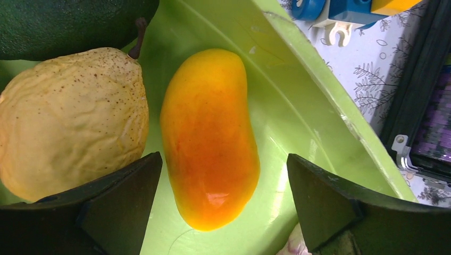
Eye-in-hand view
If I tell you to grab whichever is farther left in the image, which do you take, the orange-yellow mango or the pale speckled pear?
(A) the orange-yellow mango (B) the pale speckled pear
B
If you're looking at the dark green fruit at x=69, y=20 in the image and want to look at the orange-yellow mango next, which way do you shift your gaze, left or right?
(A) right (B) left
A
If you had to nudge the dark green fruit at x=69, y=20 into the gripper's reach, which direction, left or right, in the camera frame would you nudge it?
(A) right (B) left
A
